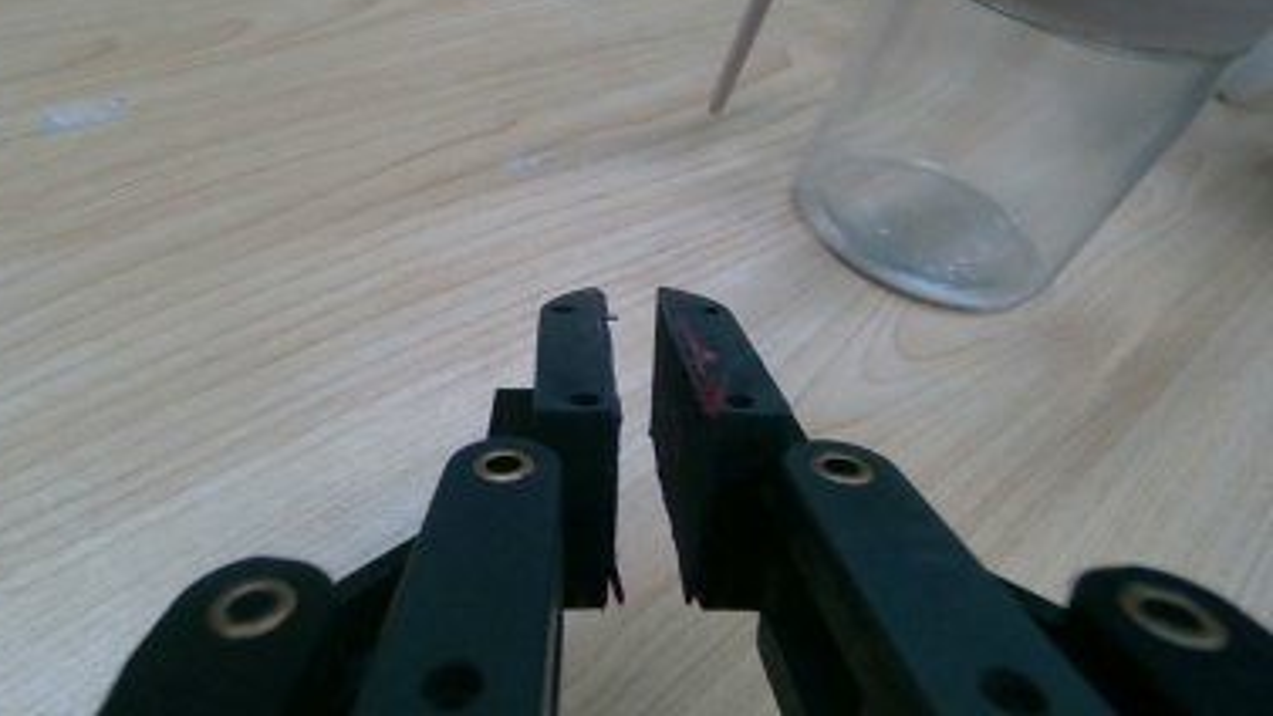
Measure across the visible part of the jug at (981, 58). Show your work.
True span ≈ 7.2 cm
Endpoints: (874, 12), (1171, 141)
Span in pixels = √((1171 - 874)² + (141 - 12)²) = 324 px
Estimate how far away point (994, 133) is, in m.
0.166
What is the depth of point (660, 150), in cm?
23.3
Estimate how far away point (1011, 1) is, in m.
0.148
